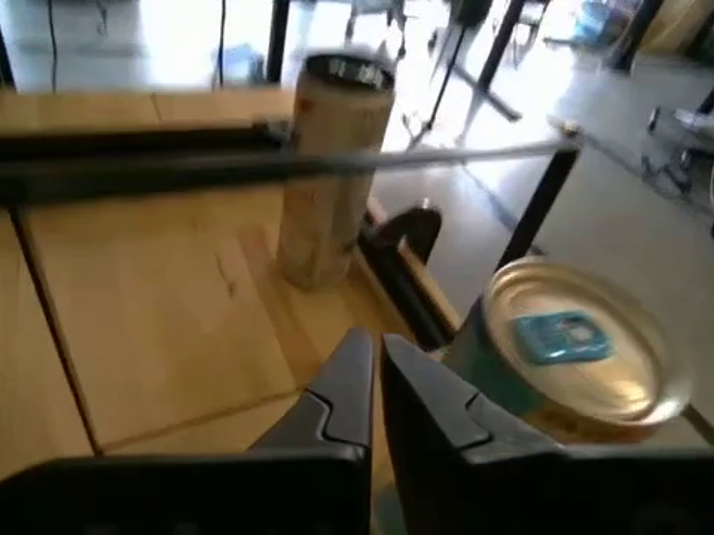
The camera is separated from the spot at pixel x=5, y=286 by 0.300 m.
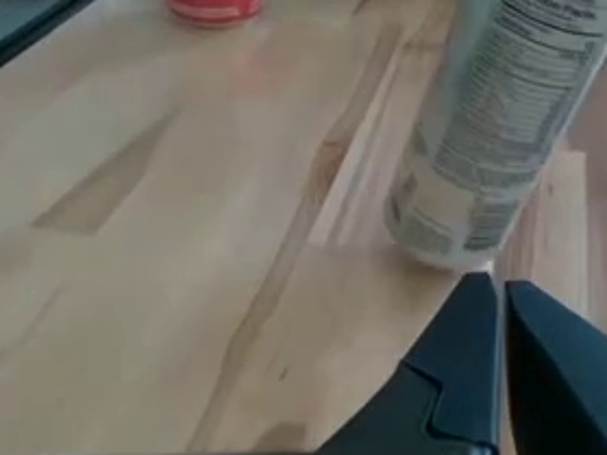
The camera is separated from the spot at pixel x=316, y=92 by 0.441 m.
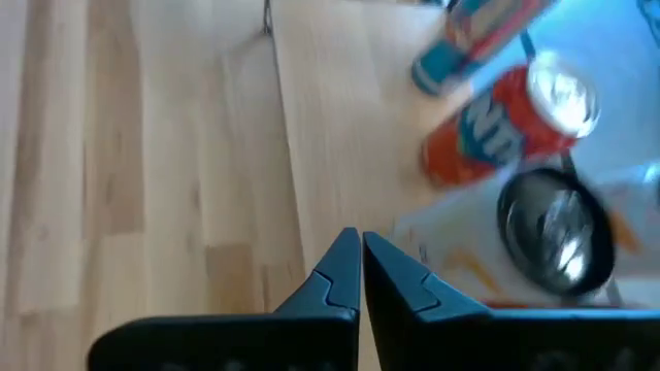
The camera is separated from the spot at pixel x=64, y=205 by 0.254 m.
